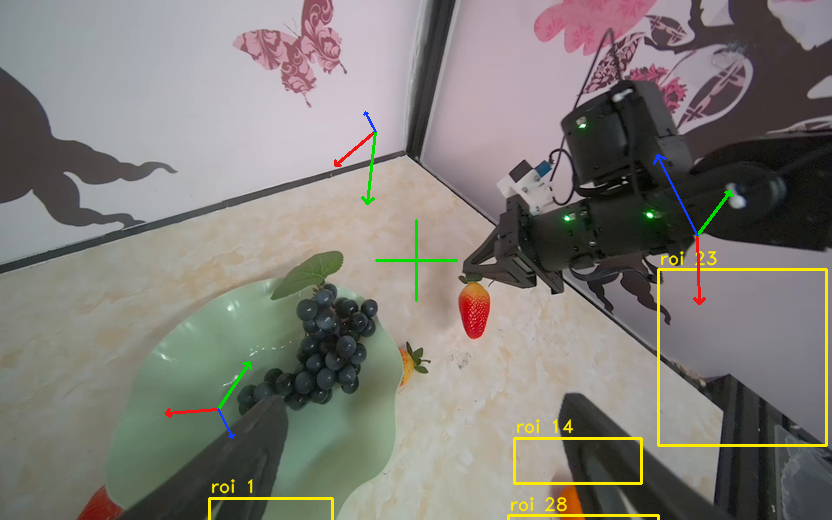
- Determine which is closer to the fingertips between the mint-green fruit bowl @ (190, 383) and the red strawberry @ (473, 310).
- the red strawberry
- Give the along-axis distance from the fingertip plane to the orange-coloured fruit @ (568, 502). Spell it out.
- eighty-nine millimetres
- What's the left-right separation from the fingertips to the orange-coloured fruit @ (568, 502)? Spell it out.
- one hundred forty-eight millimetres right
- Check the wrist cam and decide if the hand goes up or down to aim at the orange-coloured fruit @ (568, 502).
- down
